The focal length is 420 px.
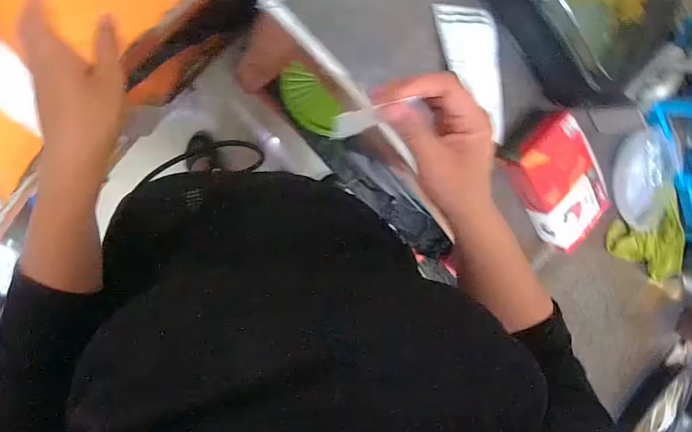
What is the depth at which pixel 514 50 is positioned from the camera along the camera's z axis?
1.674 feet

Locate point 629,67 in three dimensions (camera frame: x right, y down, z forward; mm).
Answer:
(472, -237, 542)

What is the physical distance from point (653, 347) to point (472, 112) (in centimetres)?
90.9

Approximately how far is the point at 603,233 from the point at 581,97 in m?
0.24

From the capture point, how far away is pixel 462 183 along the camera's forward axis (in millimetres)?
295

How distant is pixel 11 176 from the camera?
14.29 inches

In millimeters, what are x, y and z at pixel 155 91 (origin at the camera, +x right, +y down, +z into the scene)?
(-467, -317, 945)

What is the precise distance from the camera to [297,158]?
1.25 meters

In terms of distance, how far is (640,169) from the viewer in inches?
24.29

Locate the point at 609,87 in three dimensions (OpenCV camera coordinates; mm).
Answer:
(433, -202, 561)

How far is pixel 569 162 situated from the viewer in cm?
51.0

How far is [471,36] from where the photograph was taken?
0.66 m

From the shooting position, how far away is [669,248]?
697mm

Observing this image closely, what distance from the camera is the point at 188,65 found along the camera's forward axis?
1.00 meters
